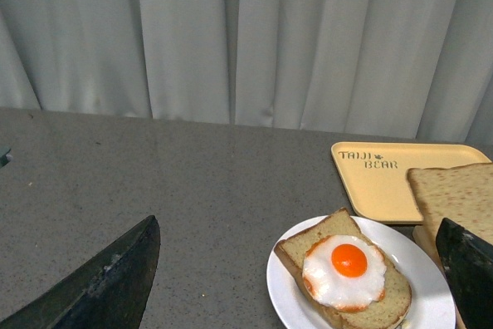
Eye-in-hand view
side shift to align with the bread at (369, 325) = Right 3.6 in
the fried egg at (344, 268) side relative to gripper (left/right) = Right
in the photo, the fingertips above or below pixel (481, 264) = Above
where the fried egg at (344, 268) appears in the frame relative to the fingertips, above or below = Below
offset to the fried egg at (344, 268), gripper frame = Right 2.8 in, down 7.6 in and forward 6.4 in
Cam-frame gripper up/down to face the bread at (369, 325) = Down
